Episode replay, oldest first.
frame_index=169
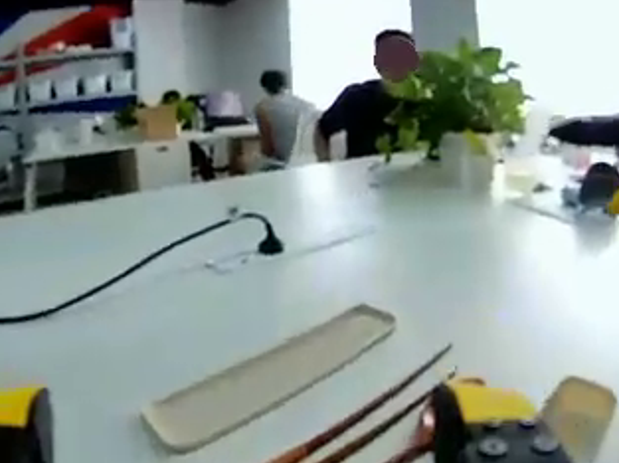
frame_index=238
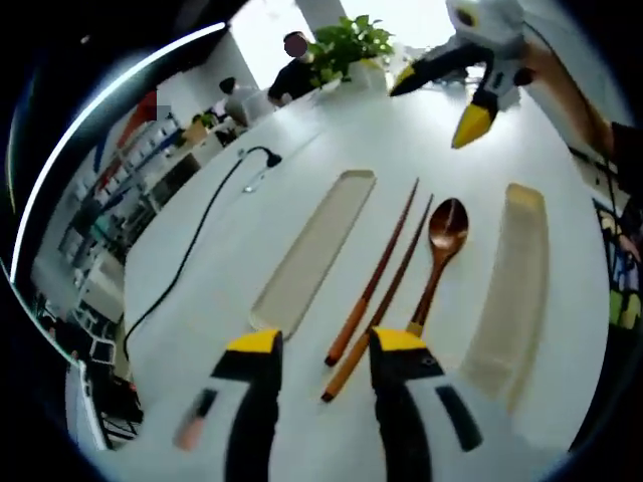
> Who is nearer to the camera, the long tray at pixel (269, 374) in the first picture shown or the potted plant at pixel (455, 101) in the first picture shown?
The long tray.
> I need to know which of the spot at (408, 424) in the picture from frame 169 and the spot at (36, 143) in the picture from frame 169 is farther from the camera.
The spot at (36, 143) in the picture from frame 169.
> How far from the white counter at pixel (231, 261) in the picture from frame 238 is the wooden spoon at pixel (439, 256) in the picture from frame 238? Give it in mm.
253 millimeters.
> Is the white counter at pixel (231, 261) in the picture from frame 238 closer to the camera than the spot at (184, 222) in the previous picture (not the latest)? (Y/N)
Y.
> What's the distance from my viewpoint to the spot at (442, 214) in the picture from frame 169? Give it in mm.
758 millimeters.
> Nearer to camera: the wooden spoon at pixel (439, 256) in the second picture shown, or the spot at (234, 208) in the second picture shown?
The wooden spoon at pixel (439, 256) in the second picture shown.
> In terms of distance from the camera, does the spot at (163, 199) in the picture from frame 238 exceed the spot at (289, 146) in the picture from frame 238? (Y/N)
Y.
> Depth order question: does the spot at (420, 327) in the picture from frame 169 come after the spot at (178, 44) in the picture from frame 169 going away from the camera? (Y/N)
N.
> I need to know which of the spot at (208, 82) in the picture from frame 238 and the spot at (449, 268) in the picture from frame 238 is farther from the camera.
The spot at (208, 82) in the picture from frame 238.
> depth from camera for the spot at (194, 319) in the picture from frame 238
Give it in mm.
223 millimeters.
